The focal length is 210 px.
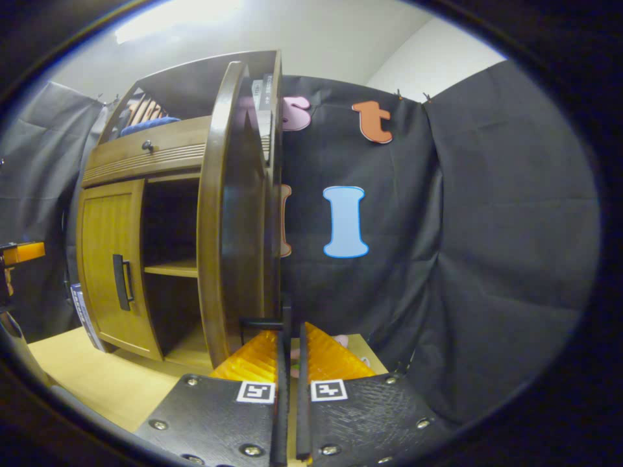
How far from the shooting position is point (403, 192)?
822 millimetres

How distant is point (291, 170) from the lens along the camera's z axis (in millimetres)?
767

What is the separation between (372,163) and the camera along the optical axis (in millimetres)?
823

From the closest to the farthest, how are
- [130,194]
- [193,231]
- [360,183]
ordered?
[130,194] → [193,231] → [360,183]

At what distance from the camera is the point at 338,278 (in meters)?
0.77

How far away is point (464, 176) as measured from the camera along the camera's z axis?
0.71 m

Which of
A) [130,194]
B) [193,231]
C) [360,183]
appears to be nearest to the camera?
[130,194]

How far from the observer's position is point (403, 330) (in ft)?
2.75

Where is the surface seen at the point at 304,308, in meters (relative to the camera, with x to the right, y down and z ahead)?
(-0.024, 0.320, 0.738)

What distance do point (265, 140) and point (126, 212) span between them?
1.149 feet

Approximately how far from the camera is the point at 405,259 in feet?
2.74

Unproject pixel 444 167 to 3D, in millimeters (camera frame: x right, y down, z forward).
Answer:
(656, -366, 818)

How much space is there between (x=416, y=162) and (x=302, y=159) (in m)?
0.54

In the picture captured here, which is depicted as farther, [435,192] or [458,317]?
[435,192]

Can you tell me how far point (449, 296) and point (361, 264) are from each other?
460 millimetres

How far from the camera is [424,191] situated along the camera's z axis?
83.8 centimetres

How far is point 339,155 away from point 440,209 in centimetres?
54.3

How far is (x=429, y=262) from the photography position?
0.85m

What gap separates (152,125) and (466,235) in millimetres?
1161

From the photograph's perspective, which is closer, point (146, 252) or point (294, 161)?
point (146, 252)

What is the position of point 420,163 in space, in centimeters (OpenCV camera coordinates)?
(51.8, -37.1, 83.9)

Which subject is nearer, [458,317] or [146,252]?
[146,252]

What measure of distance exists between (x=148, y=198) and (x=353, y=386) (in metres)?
0.52
